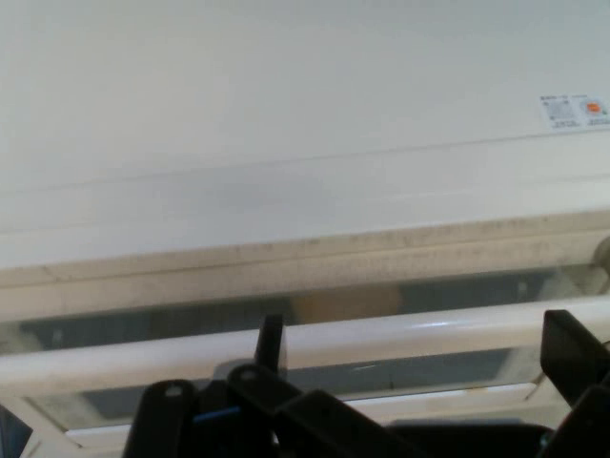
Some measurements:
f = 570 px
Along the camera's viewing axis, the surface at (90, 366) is 0.279 meters out.
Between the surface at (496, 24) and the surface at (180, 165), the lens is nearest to the surface at (180, 165).
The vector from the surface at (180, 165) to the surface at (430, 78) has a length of 0.165 meters.
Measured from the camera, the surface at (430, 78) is 0.366 meters away.
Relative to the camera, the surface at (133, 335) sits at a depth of 0.350 meters.
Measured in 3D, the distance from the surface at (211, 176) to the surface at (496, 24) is 0.226 meters.
